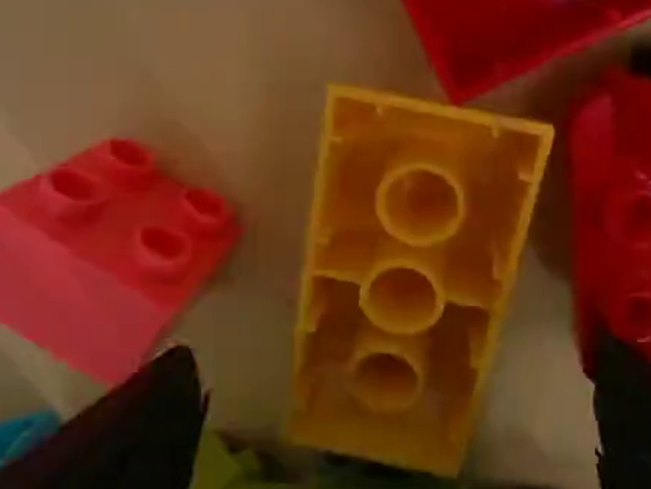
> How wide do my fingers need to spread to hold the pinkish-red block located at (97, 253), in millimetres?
Roughly 32 millimetres.
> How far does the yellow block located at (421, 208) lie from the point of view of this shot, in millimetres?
Roughly 91 millimetres.
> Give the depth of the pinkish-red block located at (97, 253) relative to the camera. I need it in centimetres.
Roughly 8.8 centimetres.
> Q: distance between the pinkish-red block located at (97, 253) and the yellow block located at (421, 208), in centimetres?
Roughly 4.9 centimetres.
